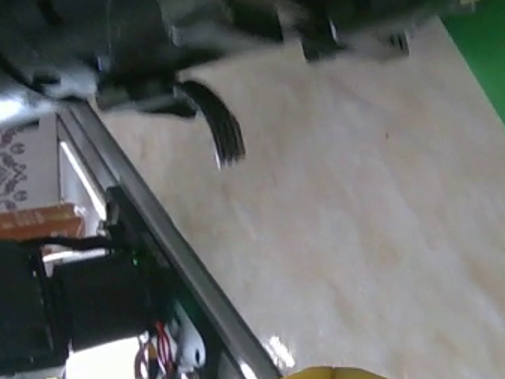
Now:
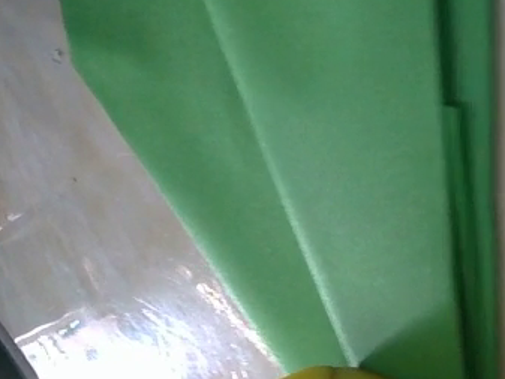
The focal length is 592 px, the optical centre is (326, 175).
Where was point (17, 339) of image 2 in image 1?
[234, 301]
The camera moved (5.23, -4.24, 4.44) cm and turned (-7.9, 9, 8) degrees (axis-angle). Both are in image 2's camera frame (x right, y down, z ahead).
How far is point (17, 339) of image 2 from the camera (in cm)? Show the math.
Same point in image 1: (234, 301)
Lens distortion: small
With the camera's turn undone = (234, 301) rotated by (7.9, -9, -8) degrees = (152, 239)
Shift in x = 152 - 17 = 135 px
Pixels from centre = 152 - 326 = -174 px
Depth = (focal length * move right - pixels from centre * move ahead) / shift = (592 * 5.23 - (-174) * 4.44) / 135 = (3096.16 - (-772.56)) / 135 = 3868.72 / 135 = 28.7 cm
